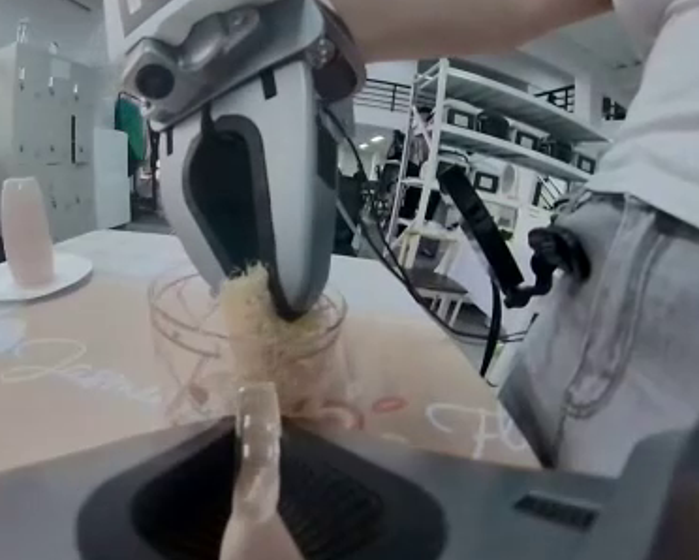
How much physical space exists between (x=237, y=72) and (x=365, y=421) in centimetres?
20.4

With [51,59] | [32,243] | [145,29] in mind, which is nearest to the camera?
[145,29]

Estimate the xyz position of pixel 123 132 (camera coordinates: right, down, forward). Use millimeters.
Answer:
(-2126, -1527, 2000)

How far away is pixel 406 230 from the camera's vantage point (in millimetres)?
2254

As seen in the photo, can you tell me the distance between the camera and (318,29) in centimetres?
8.4

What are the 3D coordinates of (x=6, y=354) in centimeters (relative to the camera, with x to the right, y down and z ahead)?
(-24.6, 6.0, 10.6)

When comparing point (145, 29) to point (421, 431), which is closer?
point (145, 29)

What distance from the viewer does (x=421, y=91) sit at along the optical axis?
2.278m

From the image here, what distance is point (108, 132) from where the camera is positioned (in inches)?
70.06

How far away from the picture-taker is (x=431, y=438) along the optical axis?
0.177m

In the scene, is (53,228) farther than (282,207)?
Yes

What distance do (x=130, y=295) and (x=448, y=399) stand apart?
31.6 cm

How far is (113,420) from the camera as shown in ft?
0.371

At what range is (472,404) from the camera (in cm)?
21.8

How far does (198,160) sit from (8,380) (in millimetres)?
198

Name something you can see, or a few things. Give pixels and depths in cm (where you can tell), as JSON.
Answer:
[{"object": "cup", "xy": [203, 344]}, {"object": "scrubber", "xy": [250, 303], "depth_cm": 9.7}]

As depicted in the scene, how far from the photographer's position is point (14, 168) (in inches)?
35.65

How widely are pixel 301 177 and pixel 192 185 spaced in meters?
0.060
